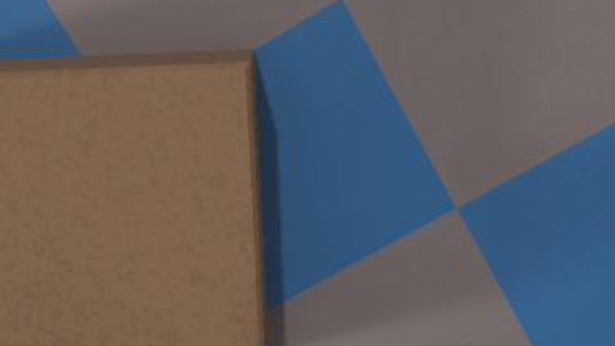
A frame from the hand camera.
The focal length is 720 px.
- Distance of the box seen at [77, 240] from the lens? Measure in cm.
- Approximately 11.0 cm.
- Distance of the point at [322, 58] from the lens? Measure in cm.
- Approximately 12.9 cm.
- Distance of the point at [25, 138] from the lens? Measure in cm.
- Approximately 10.5 cm.
